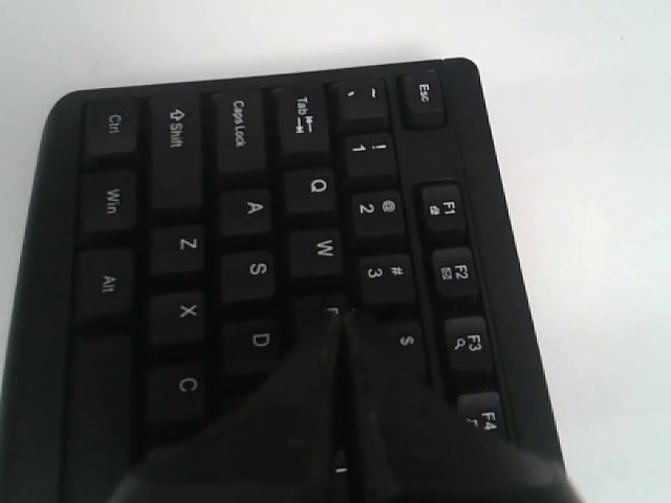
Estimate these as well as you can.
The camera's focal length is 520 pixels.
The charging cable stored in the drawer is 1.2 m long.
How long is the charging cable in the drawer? The charging cable in the drawer is 1.2 m long.
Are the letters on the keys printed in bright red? No, the letters on the keys are printed in white.
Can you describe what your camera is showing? Part of a black keyboard lies sideways on a plain white surface, with a dark, blurry gripper reaching over it from the bottom.
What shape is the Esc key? Roughly square with rounded corners
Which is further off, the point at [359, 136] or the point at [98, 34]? The point at [98, 34].
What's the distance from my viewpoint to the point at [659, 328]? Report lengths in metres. 0.159 m.
